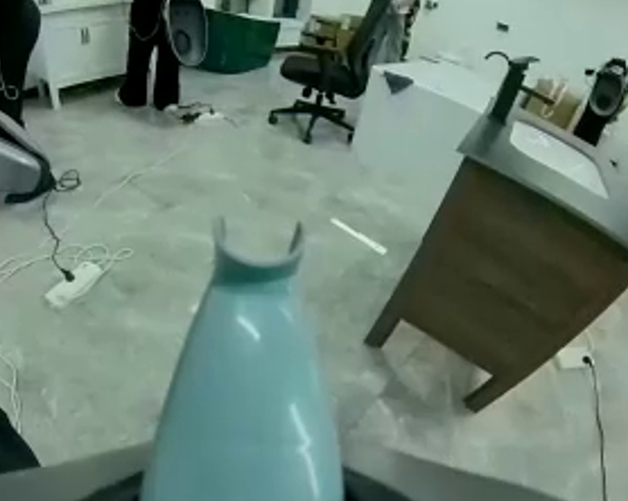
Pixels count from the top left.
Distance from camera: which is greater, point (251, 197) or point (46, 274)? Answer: Point (251, 197)
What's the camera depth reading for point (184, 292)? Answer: Approximately 1.16 metres
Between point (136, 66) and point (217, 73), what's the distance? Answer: Approximately 1.26 metres
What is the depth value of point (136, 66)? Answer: Approximately 2.05 metres
